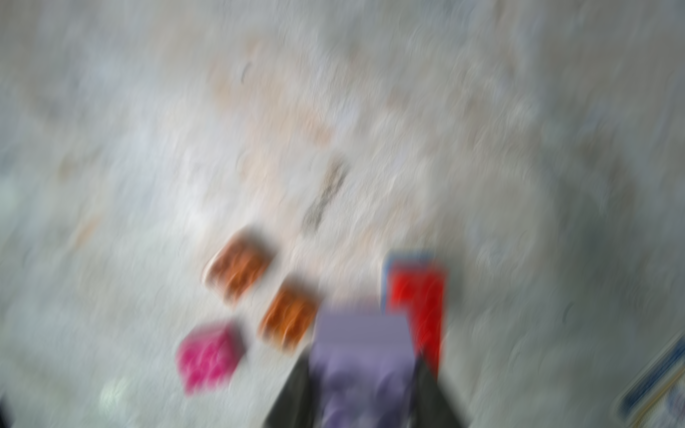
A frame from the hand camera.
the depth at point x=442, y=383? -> ~76 mm
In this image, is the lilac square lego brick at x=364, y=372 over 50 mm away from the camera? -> yes
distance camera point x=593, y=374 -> ~235 mm
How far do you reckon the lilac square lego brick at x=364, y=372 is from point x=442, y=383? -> ~24 mm
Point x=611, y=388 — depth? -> ~237 mm
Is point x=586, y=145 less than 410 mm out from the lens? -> yes
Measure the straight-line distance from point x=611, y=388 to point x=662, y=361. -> ~48 mm
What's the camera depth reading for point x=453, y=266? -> ~220 mm
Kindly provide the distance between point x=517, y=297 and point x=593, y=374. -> ~104 mm
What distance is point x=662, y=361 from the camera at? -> ~229 mm
